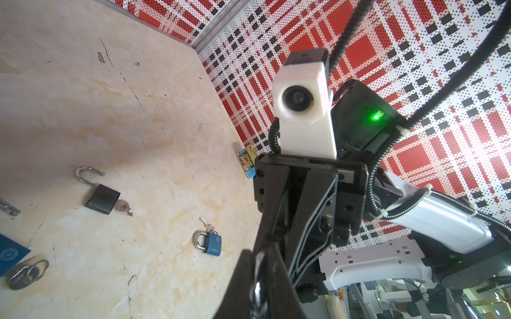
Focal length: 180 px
Suppose a sound pulse were emitted from the camera. Which would it hit sooner, the larger blue padlock at column 211, row 247 or the dark padlock at column 102, row 202?
the dark padlock
Picture this frame reflected across its vertical center line. On which side of the larger blue padlock at column 211, row 247, right or left, does the dark padlock at column 102, row 202 land?
right
A vertical partition drawn in the image halfway between the key at column 121, row 205 and the larger blue padlock at column 211, row 247 splits the picture in two. Which part holds the key at column 121, row 205: right or left?
left
Would shifting the gripper to the right, as the camera sees it, shrink its sideways misalignment with the dark padlock at column 102, row 202?
no
